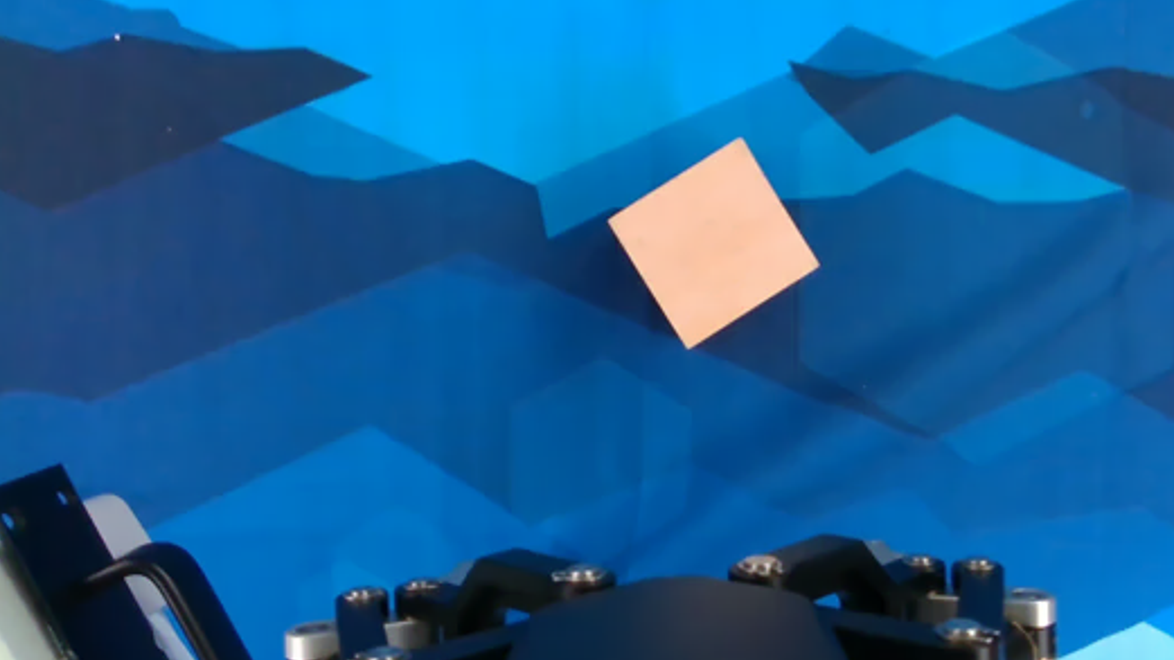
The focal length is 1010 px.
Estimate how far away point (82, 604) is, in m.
0.28
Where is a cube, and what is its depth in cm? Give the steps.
Pixel: (710, 237)
Endpoints: (646, 286), (780, 202)
Size in the image = √((780 − 646)² + (286 − 202)²) = 158 px
Actual size ≈ 6.0 cm
Depth = focal length × actual size / size in the image = 1010 × 6.0 / 158 = 38.4 cm
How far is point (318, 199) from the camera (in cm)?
44.3
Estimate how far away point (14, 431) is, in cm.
44.2
